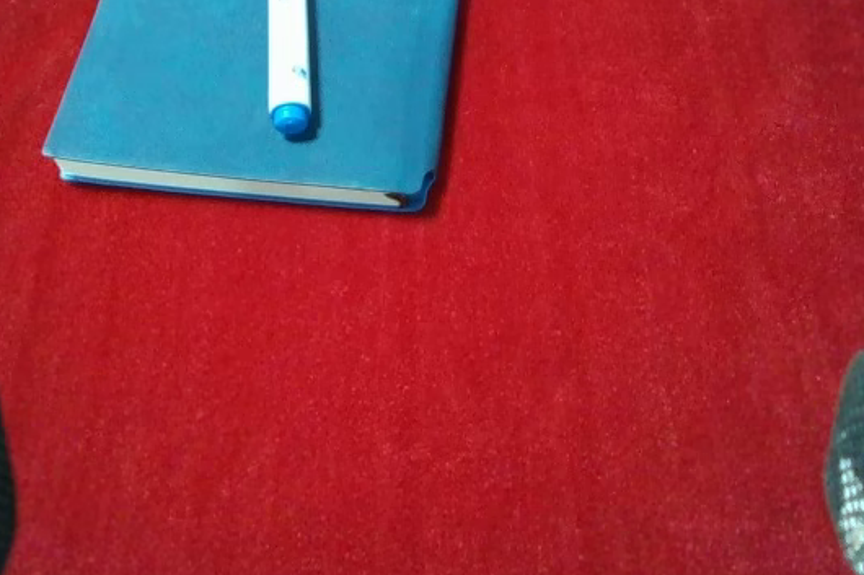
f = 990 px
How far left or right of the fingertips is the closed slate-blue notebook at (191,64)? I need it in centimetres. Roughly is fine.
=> 8 centimetres to the left.
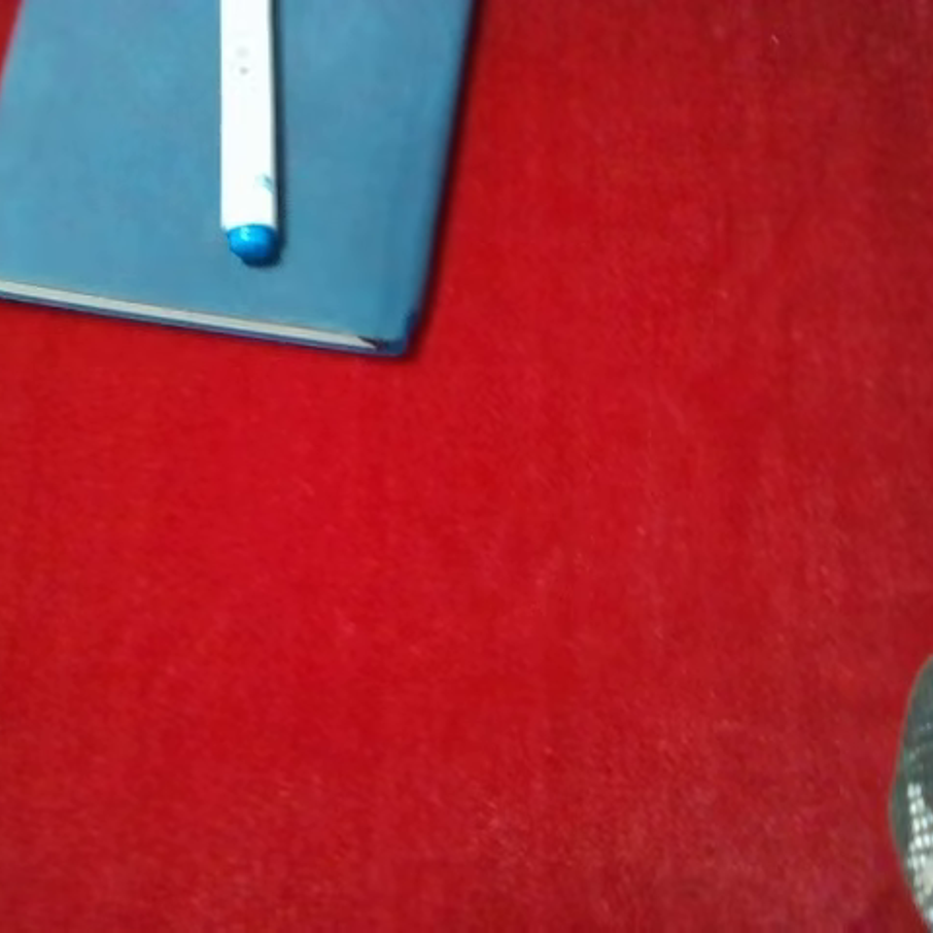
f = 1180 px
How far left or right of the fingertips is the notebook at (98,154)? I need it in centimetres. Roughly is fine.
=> 9 centimetres to the left.
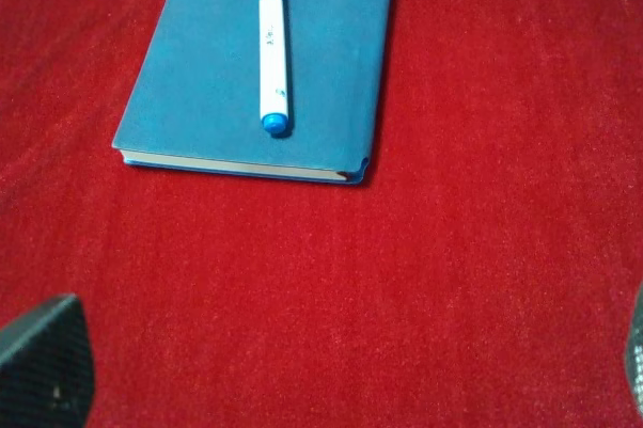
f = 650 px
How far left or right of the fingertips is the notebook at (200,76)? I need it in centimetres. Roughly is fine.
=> 9 centimetres to the left.
